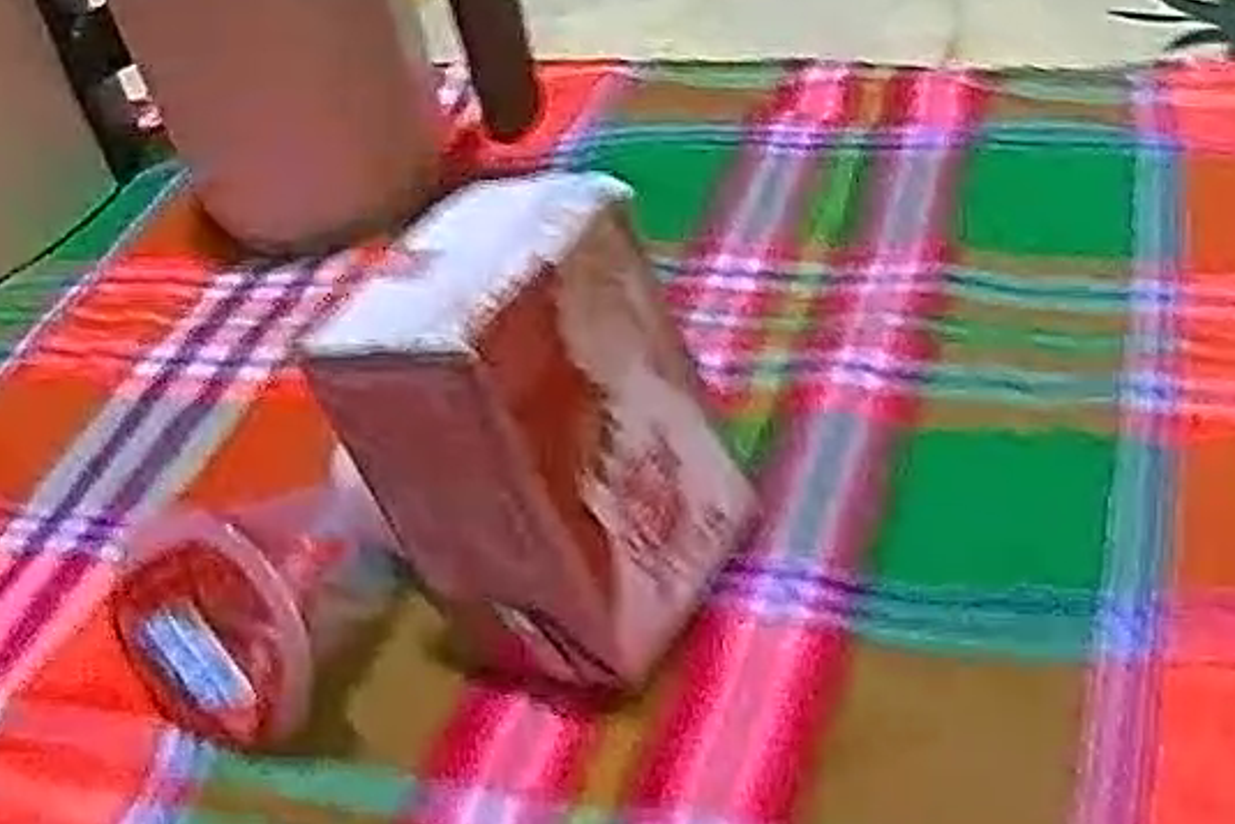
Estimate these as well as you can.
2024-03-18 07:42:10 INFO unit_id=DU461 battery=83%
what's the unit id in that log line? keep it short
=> DU461
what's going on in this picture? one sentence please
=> a pinkish-white box sits tilted on a bright checked cloth, with a reddish cup-like object lying on its side next to it.
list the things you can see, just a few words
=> box, cup-like object, checked cloth, rounded tan object
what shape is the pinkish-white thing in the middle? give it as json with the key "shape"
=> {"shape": "rectangular box"}
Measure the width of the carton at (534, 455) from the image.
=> 6.1 cm
